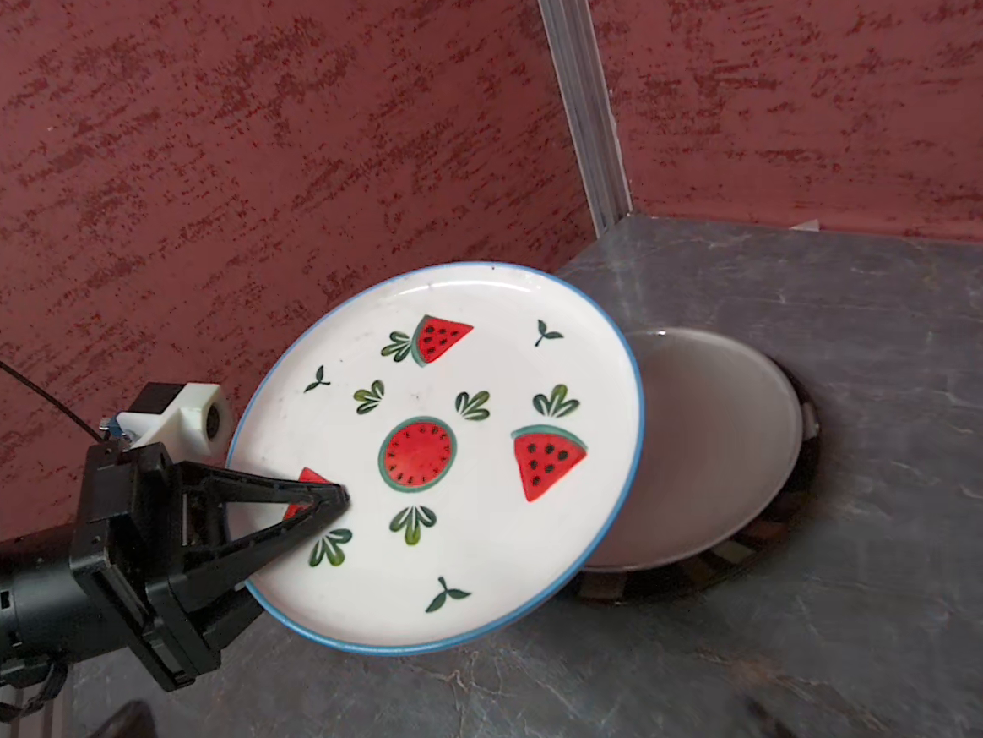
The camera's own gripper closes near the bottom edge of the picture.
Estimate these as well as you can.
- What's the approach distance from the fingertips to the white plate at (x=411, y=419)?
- Roughly 198 mm.
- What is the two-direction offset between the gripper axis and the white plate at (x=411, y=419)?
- Left 5 mm / down 48 mm.
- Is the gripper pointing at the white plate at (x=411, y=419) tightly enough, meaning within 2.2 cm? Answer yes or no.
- No.
